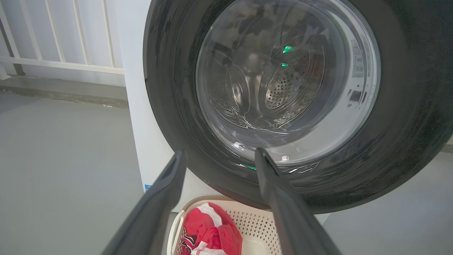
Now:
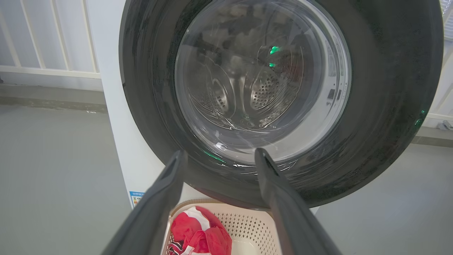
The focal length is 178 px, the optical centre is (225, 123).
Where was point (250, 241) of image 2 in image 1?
[260, 241]
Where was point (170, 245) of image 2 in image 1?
[182, 239]
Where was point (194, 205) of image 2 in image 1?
[207, 201]
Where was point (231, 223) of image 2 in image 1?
[242, 221]
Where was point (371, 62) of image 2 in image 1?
[398, 64]
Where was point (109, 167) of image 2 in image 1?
[124, 160]
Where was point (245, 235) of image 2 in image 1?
[255, 234]
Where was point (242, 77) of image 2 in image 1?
[258, 75]
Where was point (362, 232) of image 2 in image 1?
[376, 239]
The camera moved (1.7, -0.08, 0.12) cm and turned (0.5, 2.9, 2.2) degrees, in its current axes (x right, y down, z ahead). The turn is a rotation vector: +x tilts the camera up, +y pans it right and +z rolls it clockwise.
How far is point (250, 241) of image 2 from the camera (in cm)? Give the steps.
In image 1: (260, 241)
Lens distortion: small
Without the rotation = (260, 241) rotated by (-0.5, -2.9, -2.2) degrees = (255, 241)
Disparity in x = 255 - 250 = 5 px, too small to triangulate
Estimated depth ~ 49.4 cm
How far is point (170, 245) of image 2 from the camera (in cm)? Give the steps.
In image 1: (182, 239)
Lens distortion: small
Without the rotation = (182, 239) rotated by (-0.5, -2.9, -2.2) degrees = (177, 245)
Disparity in x = 177 - 170 = 7 px, too small to triangulate
Estimated depth ~ 38.0 cm
